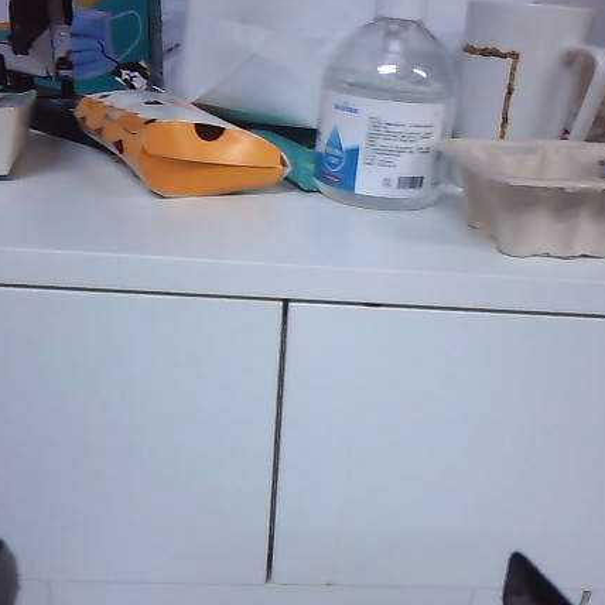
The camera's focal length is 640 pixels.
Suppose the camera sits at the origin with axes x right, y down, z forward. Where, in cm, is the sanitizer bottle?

[3.7, -11.5, 36.7]

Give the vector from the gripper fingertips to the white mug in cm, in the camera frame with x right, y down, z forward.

[15.0, -19.0, 32.4]

